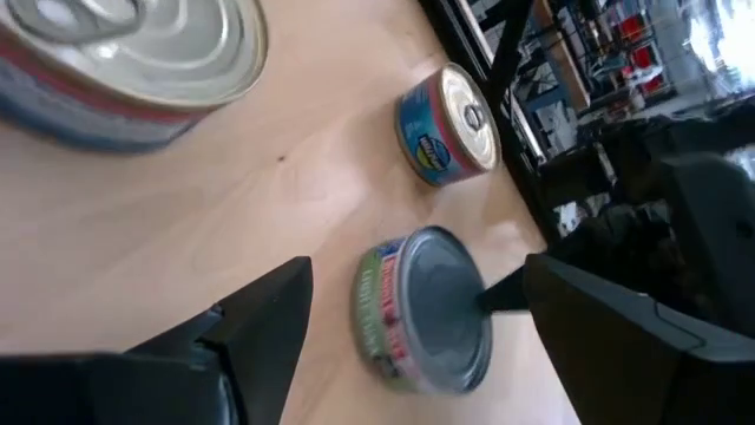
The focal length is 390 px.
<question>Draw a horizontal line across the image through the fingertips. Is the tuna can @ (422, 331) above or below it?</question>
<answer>Below.</answer>
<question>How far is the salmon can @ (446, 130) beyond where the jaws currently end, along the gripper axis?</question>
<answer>16.6 centimeters.</answer>
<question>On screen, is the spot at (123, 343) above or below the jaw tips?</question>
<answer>Below.</answer>
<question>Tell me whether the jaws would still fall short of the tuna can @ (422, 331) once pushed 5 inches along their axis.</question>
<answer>No.</answer>
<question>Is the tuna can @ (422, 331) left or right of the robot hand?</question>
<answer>Right.</answer>
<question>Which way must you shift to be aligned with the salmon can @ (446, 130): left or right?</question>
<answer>Right.</answer>
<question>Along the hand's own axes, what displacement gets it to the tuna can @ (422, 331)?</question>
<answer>Right by 1.2 centimeters, down by 6.5 centimeters, forward by 6.0 centimeters.</answer>
